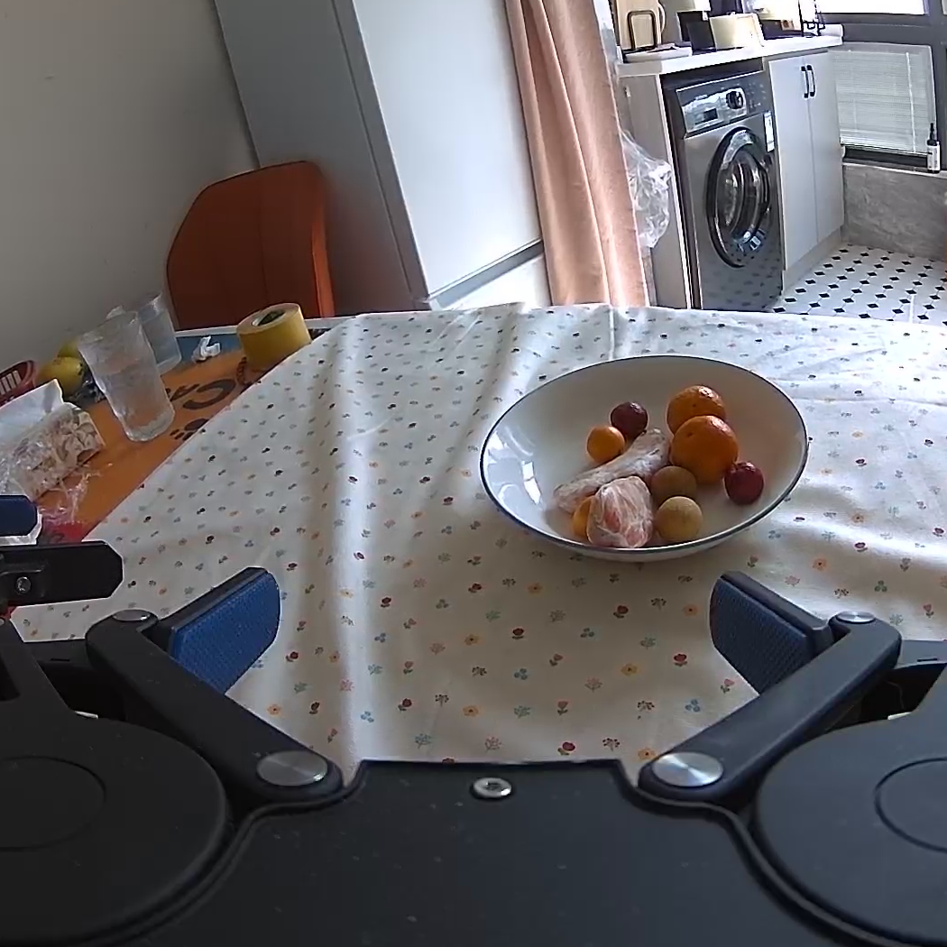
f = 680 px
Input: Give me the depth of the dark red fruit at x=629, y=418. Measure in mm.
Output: 465 millimetres
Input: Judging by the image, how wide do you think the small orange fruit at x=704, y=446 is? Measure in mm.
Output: 41 millimetres
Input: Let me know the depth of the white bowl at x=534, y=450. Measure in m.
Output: 0.467 metres
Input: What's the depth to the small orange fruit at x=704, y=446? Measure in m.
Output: 0.400 metres
